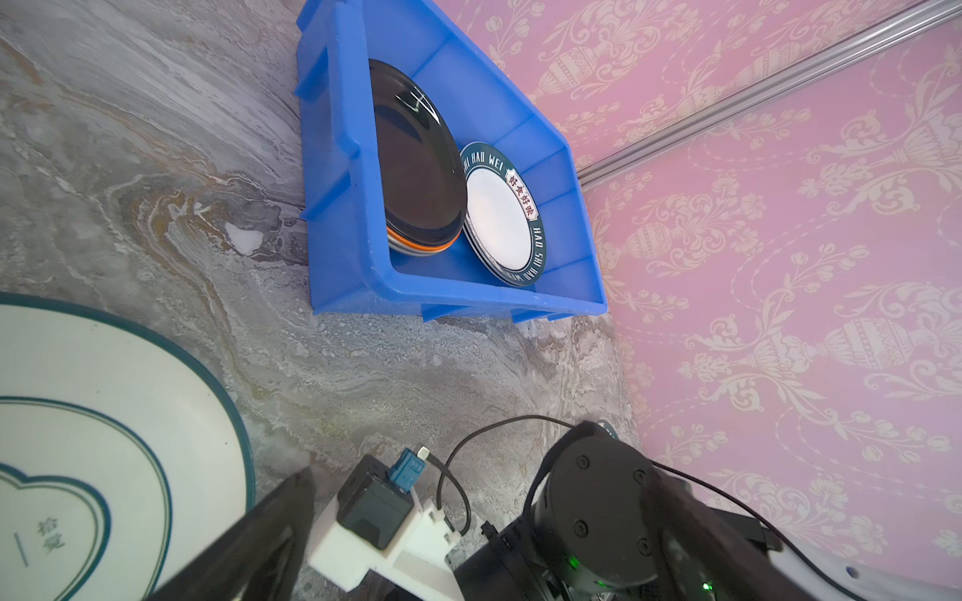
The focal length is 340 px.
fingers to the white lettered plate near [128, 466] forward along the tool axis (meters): 0.045
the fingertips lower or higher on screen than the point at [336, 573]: higher
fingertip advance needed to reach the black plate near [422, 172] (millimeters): 265
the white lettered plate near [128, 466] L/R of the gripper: left
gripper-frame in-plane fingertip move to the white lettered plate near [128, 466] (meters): 0.157 to the left / 0.046 down
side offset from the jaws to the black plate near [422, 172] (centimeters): 4.7 to the left
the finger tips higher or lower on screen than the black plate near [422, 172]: lower
